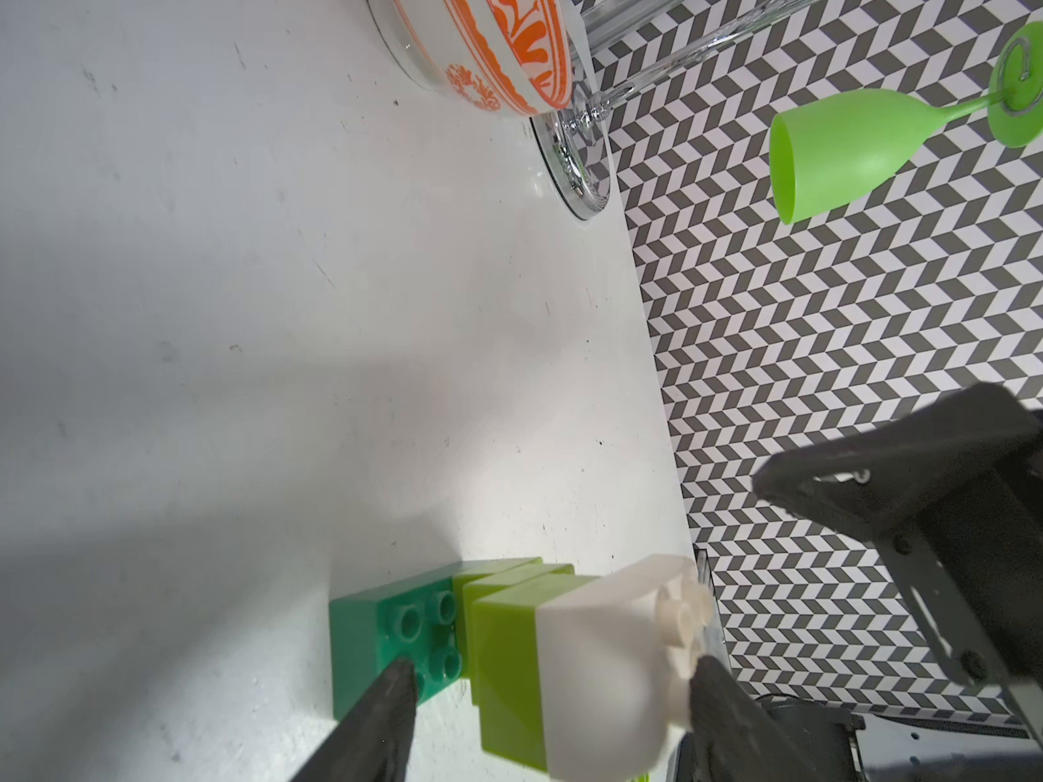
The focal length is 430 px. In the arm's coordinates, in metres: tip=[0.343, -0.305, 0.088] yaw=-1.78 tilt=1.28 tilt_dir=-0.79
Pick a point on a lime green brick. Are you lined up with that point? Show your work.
Lime green brick: at (504, 614)
Going straight down, the gripper lands at: (352, 664)
Error right in the picture ≈ 0.010 m
Error up in the picture ≈ 0.011 m
Picture right, in the arm's axes = (cos(yaw), sin(yaw)) = (cos(-1.78), sin(-1.78)) = (-0.208, -0.978)
Picture up, in the arm's axes = (-sin(yaw), cos(yaw)) = (0.978, -0.208)
Move = error right × picture right + error up × picture up = 0.010 × (-0.208, -0.978) + 0.011 × (0.978, -0.208) = (0.009, -0.012) m
Target = tip + move = (0.343, -0.305) + (0.009, -0.012) = (0.352, -0.317) m
Distance to move = √(0.009² + (-0.012)²) = 0.015 m
Lined up (within 0.02 m)? 0.015 < 0.02, so yes
